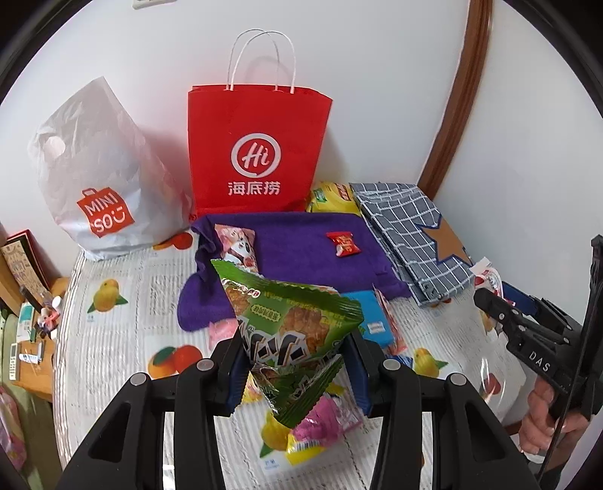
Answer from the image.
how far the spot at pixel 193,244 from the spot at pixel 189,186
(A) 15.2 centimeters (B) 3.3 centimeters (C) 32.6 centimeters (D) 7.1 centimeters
A
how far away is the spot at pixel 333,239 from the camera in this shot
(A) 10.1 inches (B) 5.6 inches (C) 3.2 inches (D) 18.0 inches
D
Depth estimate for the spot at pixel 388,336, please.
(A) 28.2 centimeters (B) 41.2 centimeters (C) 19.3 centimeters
A
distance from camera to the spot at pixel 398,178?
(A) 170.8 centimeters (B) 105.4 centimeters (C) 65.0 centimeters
C
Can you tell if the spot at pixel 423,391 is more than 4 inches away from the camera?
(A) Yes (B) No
B
